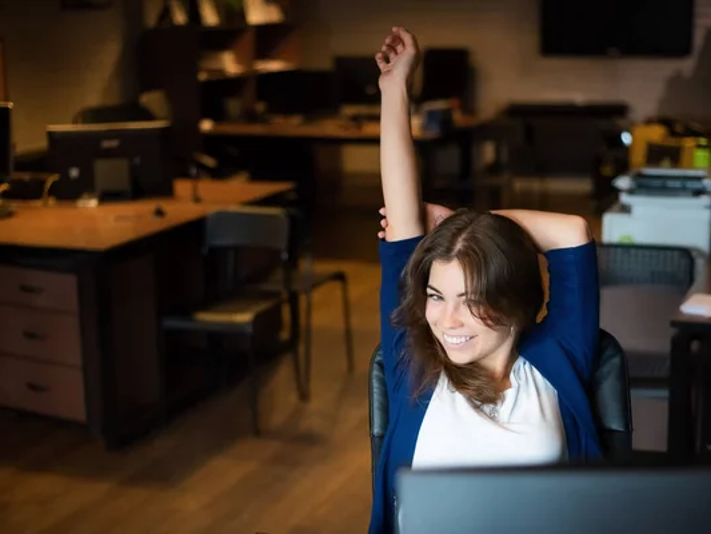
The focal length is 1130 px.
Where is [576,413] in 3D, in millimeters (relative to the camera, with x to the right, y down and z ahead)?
(351, 232, 1790)

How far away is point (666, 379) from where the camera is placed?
3264mm

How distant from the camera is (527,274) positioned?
66.3 inches

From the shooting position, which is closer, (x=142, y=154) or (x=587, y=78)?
(x=142, y=154)

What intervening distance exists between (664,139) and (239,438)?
12.6ft

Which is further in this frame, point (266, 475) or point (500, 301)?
point (266, 475)

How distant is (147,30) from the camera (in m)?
7.74

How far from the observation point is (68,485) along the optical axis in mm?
3913

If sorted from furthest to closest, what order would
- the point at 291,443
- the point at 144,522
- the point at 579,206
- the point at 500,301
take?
1. the point at 579,206
2. the point at 291,443
3. the point at 144,522
4. the point at 500,301

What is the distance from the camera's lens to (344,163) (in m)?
10.9

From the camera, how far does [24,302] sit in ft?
14.1

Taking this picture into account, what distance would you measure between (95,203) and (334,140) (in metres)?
3.06

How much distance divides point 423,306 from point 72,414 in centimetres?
284

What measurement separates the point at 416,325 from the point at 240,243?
115 inches

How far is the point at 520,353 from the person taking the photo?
1816 millimetres

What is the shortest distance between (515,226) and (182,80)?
244 inches

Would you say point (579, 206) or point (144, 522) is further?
point (579, 206)

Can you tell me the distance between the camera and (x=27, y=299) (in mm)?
4277

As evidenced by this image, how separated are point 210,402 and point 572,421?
3.13m

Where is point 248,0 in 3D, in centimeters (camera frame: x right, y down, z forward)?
(-83, -207, 880)

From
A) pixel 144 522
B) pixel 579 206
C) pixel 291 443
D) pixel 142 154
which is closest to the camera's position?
pixel 144 522

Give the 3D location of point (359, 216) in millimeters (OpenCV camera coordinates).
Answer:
(33, -405, 9149)

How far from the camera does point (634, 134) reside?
8.86 meters
